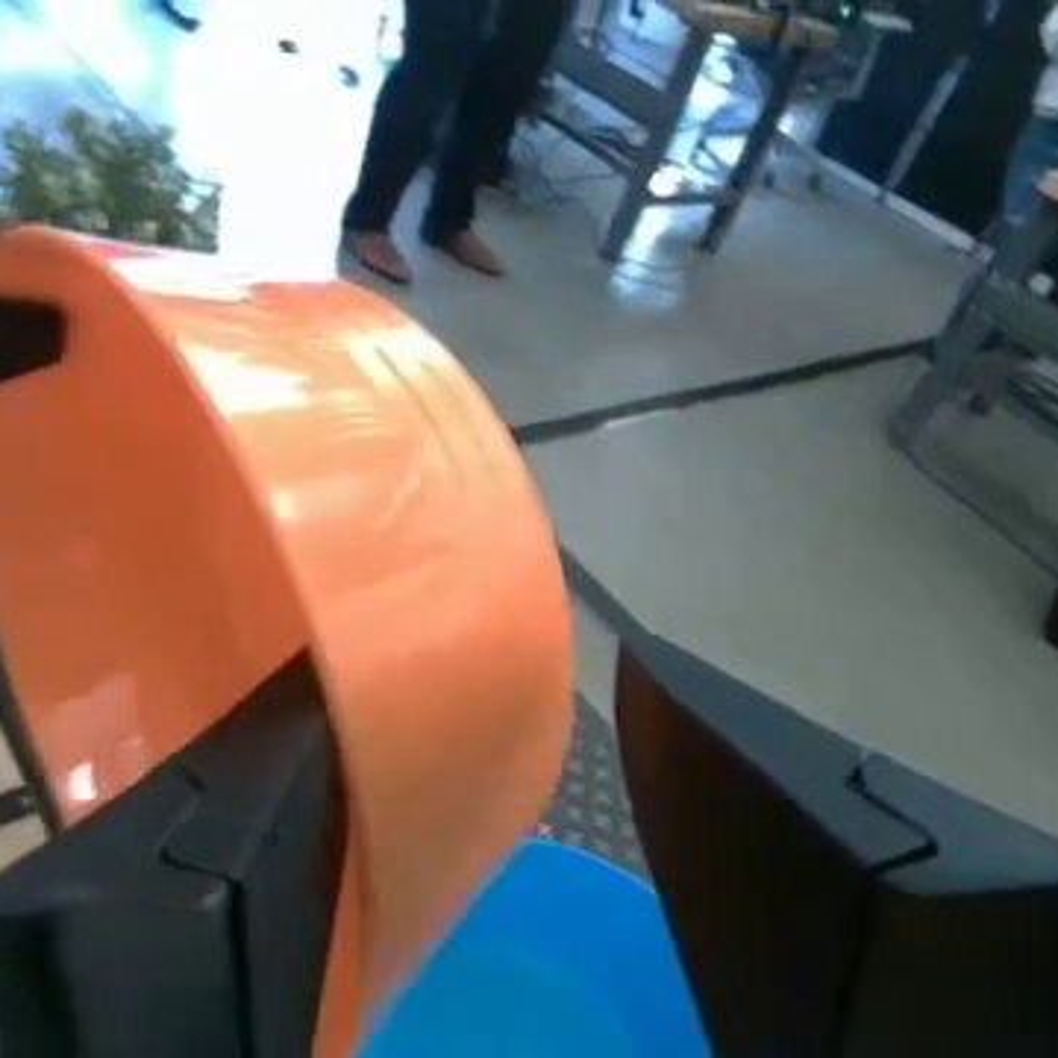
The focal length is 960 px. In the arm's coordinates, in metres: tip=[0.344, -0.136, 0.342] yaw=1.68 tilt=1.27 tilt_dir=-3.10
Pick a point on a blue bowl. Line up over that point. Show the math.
Blue bowl: pixel (553, 980)
Spot straight below the gripper: (508, 687)
Gap right in the image ≈ 0.077 m
Gap up in the image ≈ 0.071 m, ignoring height (the point only appears below the landing spot because of the viewpoint)
Image right, in the arm's axes = (cos(yaw), sin(yaw)) = (cos(1.68), sin(1.68)) = (-0.109, 0.994)
Image up, in the arm's axes = (-sin(yaw), cos(yaw)) = (-0.994, -0.109)
Move = gap right · image right + gap up · image up = 0.077 · (-0.109, 0.994) + 0.071 · (-0.994, -0.109) = (-0.079, 0.069) m
Goal = tip + move = (0.344, -0.136) + (-0.079, 0.069) = (0.265, -0.067) m
Length of the move = √((-0.079)² + 0.069²) = 0.105 m
Lined up already (within 0.02 m)? 0.105 ≥ 0.02, so no
